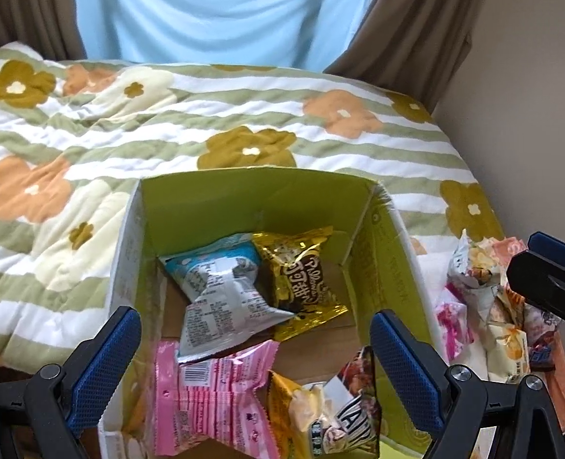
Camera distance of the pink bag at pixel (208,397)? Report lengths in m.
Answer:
The camera is separated from the pink bag at pixel (208,397) by 0.212 metres.
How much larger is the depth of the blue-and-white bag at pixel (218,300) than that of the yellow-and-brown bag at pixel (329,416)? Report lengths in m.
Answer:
The range offset of the blue-and-white bag at pixel (218,300) beyond the yellow-and-brown bag at pixel (329,416) is 0.049 metres.
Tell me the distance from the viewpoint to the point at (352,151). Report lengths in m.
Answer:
Relative to the camera, the point at (352,151) sits at a depth of 0.858 metres.
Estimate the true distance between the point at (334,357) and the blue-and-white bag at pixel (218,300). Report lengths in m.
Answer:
As the crow flies, the point at (334,357) to the blue-and-white bag at pixel (218,300) is 0.157 metres.
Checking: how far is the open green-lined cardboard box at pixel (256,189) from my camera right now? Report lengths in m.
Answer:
In this image, the depth of the open green-lined cardboard box at pixel (256,189) is roughly 0.306 metres.
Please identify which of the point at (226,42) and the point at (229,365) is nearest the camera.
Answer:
The nearer to the camera, of the point at (226,42) and the point at (229,365), is the point at (229,365).
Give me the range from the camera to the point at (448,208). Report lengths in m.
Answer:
The point at (448,208) lies at roughly 0.801 metres from the camera.
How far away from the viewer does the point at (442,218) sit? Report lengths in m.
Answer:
The range from the camera to the point at (442,218) is 0.772 metres.
